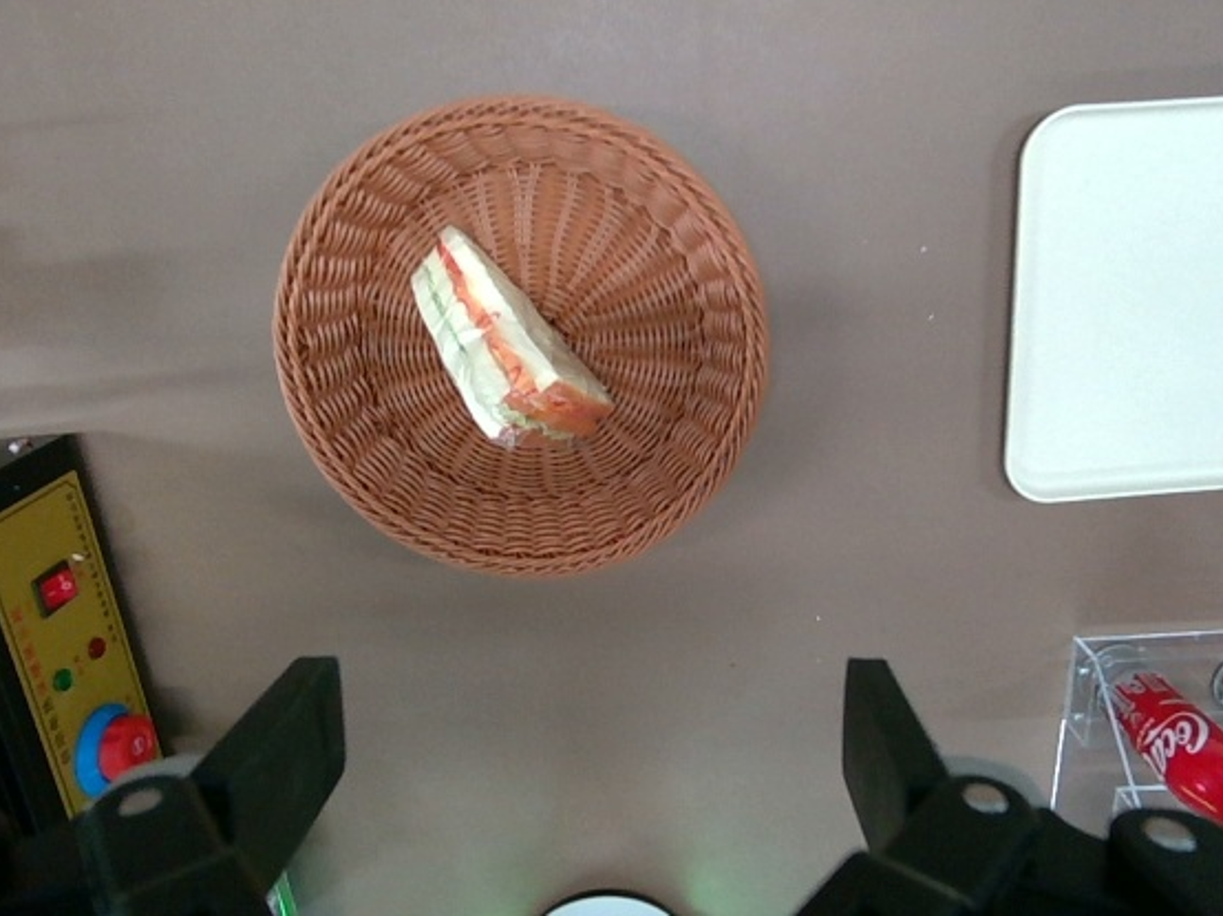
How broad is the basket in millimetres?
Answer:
291
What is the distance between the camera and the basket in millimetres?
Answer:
537
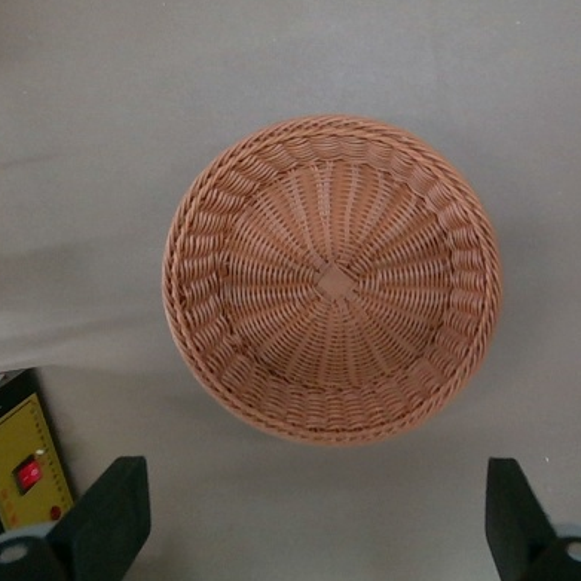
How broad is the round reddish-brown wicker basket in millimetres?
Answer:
289
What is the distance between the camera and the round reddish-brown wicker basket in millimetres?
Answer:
537
